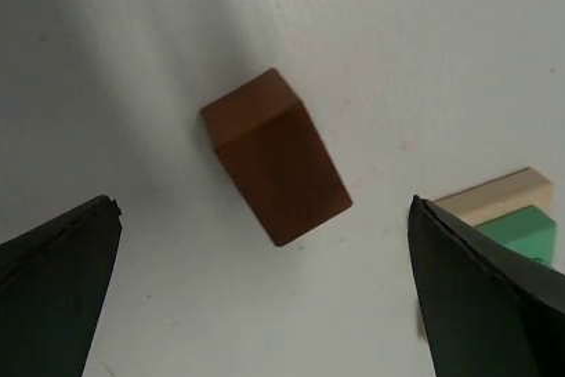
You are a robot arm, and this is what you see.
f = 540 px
Input: Suppose the green block at (525,231) and the brown notched block at (271,151) swapped spots. In the image, which side of the brown notched block at (271,151) would the green block at (525,231) then be on: left or right?
Output: left
Input: Treating the image as a 2D array with row 0 at the bottom, is the brown notched block at (271,151) in a lower-numbered row than the green block at (525,231)?
Output: no
Input: Which way, left or right, would the brown notched block at (271,151) travel in the picture if someone kicked it straight at the green block at (525,231)?
Output: right
